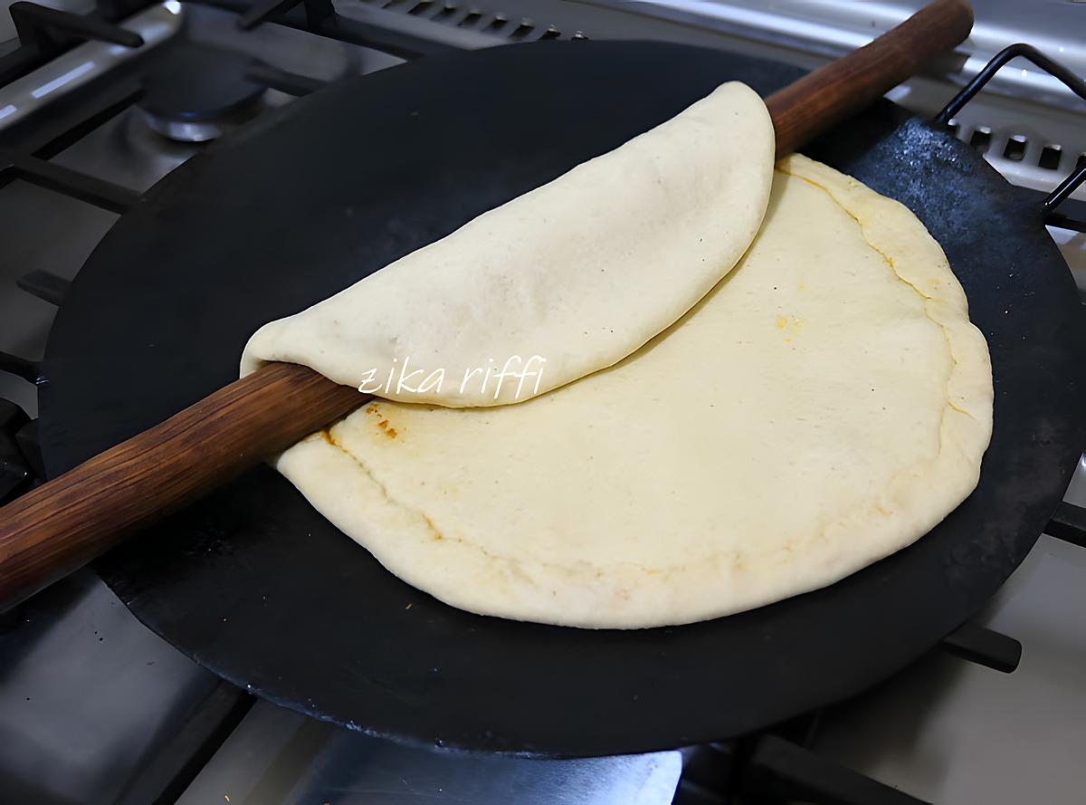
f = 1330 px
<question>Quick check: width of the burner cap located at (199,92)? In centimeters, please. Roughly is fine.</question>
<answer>7 centimeters</answer>
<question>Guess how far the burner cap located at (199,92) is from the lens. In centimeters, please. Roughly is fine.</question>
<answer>75 centimeters</answer>
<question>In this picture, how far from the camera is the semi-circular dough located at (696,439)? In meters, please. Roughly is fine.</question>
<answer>0.53 meters</answer>
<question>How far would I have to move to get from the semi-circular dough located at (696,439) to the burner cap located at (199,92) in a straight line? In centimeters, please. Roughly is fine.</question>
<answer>38 centimeters</answer>
